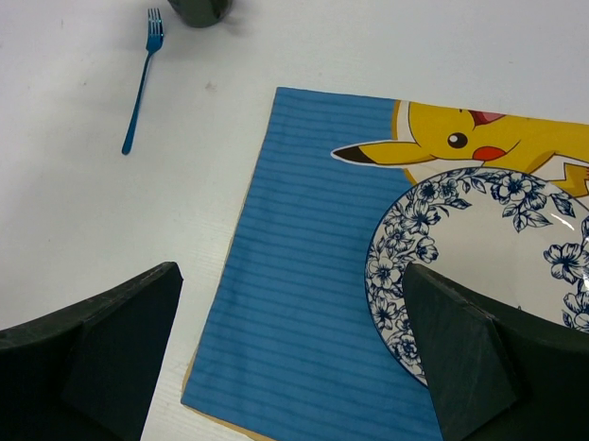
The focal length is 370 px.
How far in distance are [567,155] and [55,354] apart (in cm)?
43.8

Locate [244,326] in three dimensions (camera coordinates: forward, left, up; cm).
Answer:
(36.7, 4.9, -10.4)

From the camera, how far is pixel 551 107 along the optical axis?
1.255 feet

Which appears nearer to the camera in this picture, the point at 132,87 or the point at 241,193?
the point at 241,193

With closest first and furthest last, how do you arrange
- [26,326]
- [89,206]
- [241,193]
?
1. [26,326]
2. [241,193]
3. [89,206]

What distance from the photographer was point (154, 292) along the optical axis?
0.398 feet

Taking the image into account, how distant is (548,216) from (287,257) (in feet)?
0.810

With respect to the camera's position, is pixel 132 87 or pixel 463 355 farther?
pixel 132 87

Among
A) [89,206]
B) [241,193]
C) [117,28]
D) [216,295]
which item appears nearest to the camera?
[216,295]

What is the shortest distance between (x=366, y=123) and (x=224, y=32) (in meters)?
0.239

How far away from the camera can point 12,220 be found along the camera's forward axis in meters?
0.463

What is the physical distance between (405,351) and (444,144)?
21.4 cm

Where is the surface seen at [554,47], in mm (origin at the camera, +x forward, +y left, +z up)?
(402, -282, 188)

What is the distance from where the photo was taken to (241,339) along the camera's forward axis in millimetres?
363

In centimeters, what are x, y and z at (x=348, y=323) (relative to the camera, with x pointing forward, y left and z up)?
(35.3, -5.1, -9.7)

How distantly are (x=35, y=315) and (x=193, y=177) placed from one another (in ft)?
0.787

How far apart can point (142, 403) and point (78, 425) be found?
0.111 ft

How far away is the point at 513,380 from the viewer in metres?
0.073

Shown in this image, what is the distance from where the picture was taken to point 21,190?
1.559 feet

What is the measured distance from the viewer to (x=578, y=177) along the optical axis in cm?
35.6

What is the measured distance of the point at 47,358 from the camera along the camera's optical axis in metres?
0.070

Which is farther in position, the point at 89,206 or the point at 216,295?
the point at 89,206

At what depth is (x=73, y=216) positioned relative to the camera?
0.448m
